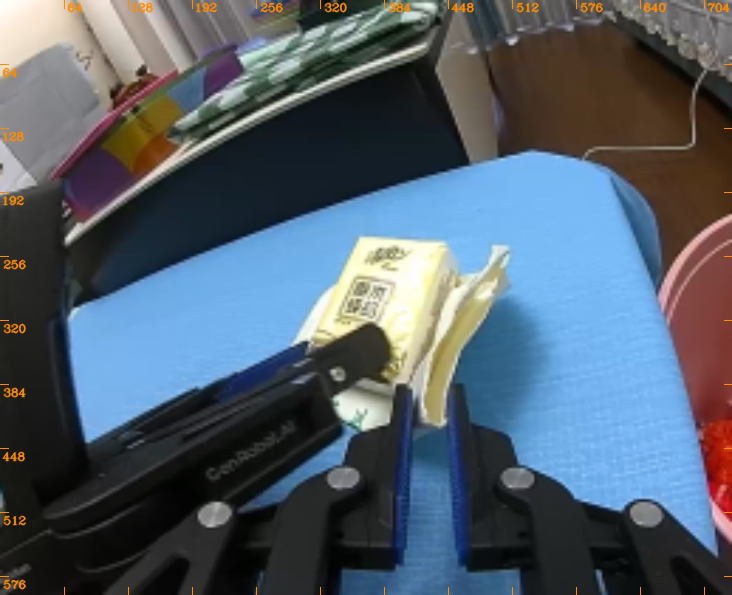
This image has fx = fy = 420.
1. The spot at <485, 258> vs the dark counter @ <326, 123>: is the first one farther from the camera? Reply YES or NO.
NO
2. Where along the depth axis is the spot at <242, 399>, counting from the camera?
approximately 10.7 centimeters
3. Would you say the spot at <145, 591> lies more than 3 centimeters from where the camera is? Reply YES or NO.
YES
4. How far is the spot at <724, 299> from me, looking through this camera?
approximately 21.4 centimeters
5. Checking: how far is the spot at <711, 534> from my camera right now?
approximately 8.5 centimeters
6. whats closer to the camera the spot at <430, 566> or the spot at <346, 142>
the spot at <430, 566>
